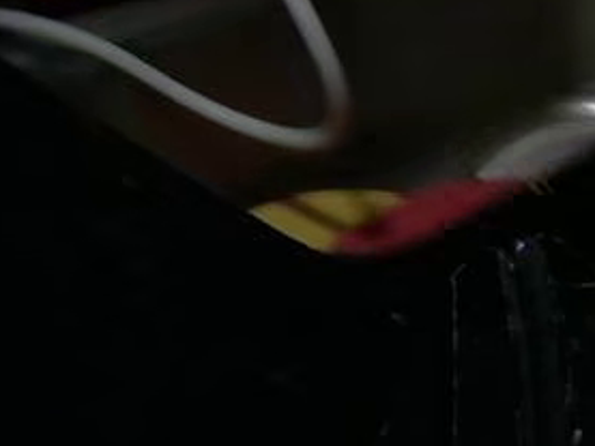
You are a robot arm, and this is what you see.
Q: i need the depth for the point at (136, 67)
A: 51.4 cm
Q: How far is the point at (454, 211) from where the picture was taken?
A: 55.9 cm
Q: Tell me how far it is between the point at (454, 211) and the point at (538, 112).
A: 19.4 cm
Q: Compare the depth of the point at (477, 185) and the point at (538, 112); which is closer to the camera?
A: the point at (477, 185)
